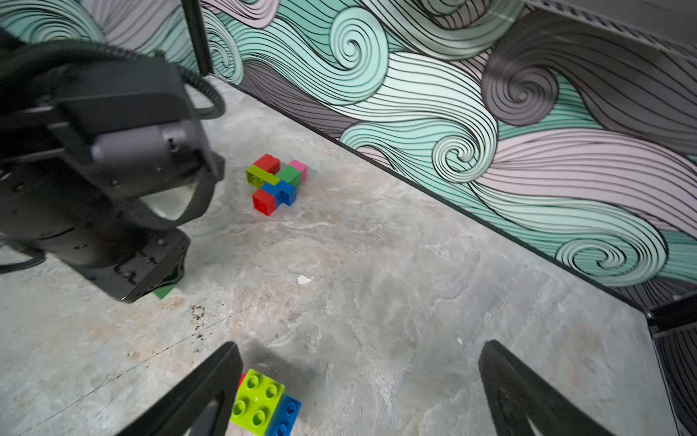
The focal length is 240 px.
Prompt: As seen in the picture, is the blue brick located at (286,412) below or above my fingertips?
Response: below

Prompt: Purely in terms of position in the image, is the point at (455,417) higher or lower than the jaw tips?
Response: lower

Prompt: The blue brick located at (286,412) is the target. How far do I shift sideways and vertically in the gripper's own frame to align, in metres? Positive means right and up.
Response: -0.065, -0.167

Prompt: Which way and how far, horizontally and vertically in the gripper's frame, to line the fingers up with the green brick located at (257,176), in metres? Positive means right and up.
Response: -0.182, -0.052

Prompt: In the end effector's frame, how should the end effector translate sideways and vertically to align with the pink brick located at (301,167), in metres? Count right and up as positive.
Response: -0.110, -0.048

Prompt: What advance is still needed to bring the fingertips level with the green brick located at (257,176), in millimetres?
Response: 368

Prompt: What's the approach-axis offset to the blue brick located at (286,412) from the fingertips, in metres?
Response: 0.064

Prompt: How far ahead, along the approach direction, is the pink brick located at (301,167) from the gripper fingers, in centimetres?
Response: 40.9

